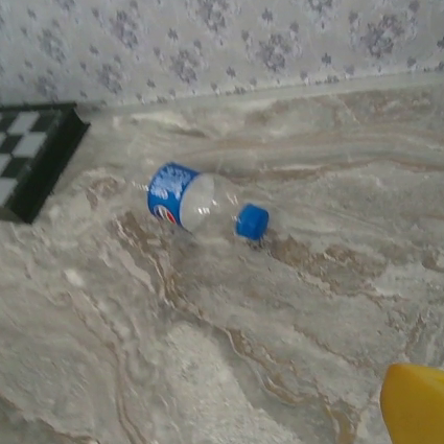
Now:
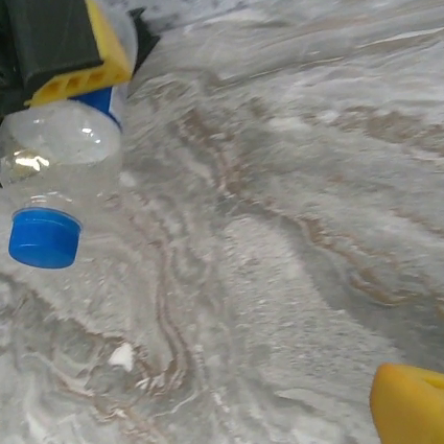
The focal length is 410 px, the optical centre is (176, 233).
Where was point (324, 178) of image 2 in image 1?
[242, 293]
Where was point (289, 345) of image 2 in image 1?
[226, 439]
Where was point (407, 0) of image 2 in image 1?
[295, 133]
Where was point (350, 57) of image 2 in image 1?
[256, 180]
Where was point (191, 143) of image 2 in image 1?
[131, 247]
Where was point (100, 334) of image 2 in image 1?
[68, 434]
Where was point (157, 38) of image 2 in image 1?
[87, 124]
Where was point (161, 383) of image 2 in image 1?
out of view
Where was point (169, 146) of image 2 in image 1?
[111, 247]
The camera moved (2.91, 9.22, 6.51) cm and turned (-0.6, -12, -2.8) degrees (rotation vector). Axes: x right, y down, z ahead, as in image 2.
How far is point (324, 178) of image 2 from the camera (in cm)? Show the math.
Match in image 1: (242, 293)
Lens distortion: small
Without the rotation = (242, 293) rotated by (0.6, 12, 2.8) degrees = (331, 297)
Parallax in y = 297 - 178 = 119 px
Pixels from centre = 297 - 233 = 64 px
Depth = (focal length * move down - pixels from centre * move ahead) / parallax = (410 * 9.22 - 64 * 6.51) / 119 = (3780.2 - 416.64) / 119 = 3363.56 / 119 = 28.3 cm
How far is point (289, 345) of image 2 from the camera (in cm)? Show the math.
Match in image 1: (226, 439)
Lens distortion: small
Without the rotation = (226, 439) rotated by (0.6, 12, 2.8) degrees = (306, 448)
Parallax in y = 448 - 345 = 103 px
Pixels from centre = 448 - 233 = 215 px
Depth = (focal length * move down - pixels from centre * move ahead) / parallax = (410 * 9.22 - 215 * 6.51) / 103 = (3780.2 - 1399.65) / 103 = 2380.55 / 103 = 23.1 cm
